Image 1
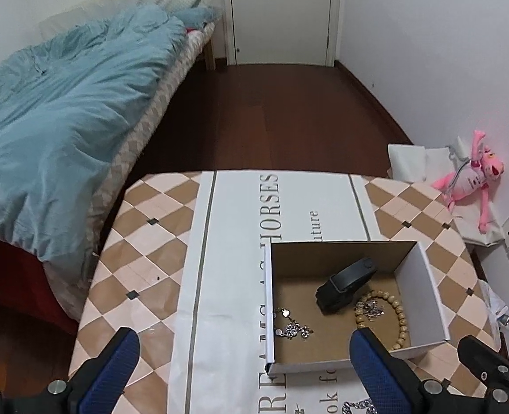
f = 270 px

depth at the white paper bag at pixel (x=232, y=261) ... 0.334 metres.
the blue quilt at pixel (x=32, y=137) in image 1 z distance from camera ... 0.318 metres.
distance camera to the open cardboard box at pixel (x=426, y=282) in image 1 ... 0.244 metres.
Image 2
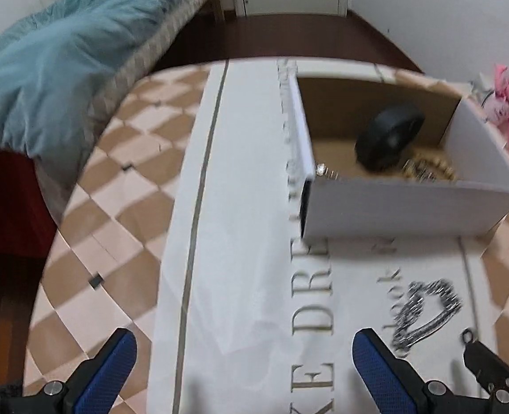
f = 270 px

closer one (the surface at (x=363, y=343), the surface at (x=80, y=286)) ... The surface at (x=363, y=343).
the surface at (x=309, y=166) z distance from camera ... 0.144 metres.
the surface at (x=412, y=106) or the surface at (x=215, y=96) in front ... The surface at (x=412, y=106).
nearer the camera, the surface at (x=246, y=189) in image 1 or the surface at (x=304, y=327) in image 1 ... The surface at (x=304, y=327) in image 1.
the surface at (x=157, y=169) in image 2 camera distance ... 0.253 metres.
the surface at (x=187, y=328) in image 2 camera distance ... 0.165 metres.
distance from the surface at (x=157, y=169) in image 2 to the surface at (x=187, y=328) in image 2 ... 0.156 metres.
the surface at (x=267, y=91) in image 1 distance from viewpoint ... 1.740 metres.
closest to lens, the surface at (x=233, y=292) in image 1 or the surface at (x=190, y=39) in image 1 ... The surface at (x=233, y=292) in image 1.
